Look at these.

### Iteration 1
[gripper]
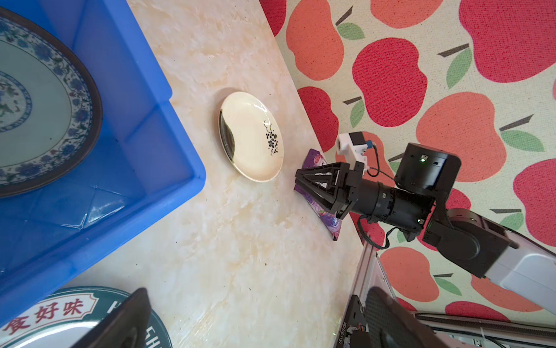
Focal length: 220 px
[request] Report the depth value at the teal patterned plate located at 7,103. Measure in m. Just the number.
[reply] 0.159
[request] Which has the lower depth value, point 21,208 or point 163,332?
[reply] point 21,208
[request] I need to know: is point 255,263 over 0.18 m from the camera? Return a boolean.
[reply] True

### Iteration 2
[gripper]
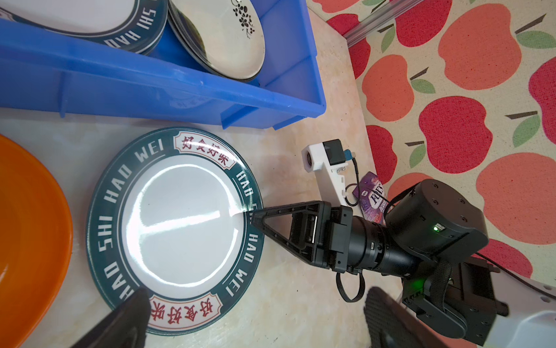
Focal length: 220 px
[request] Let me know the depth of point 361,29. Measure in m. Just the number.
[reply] 0.724
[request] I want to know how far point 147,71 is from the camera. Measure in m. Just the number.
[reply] 0.123
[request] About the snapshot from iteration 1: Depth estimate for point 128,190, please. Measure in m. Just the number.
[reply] 0.219
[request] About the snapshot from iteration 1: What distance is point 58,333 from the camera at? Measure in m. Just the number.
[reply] 0.160
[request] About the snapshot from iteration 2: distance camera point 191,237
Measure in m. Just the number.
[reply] 0.222
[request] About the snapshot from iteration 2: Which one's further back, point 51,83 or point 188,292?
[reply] point 188,292
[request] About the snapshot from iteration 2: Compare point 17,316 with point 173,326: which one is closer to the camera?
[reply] point 17,316
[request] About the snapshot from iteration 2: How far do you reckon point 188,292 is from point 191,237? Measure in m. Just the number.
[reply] 0.048
